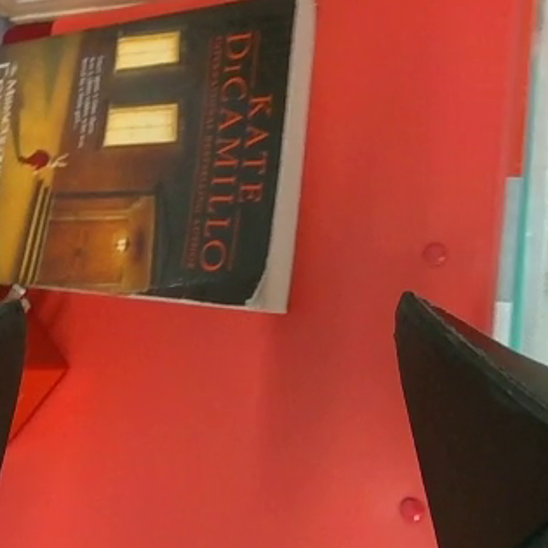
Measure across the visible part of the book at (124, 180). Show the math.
Actual span ≈ 12.5 cm
Edge pixels: (113, 292), (141, 21)
Span in pixels = √((141 - 113)² + (292 - 21)²) = 272 px
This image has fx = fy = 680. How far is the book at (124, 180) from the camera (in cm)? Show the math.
Distance = focal length · actual span / span in pixels = 680 · 12.5 / 272 = 31.2 cm
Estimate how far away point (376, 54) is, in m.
0.262
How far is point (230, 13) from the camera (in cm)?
28.7
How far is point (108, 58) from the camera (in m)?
0.322
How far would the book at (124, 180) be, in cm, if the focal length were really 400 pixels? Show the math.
Distance = focal length · actual span / span in pixels = 400 · 12.5 / 272 = 18.4 cm
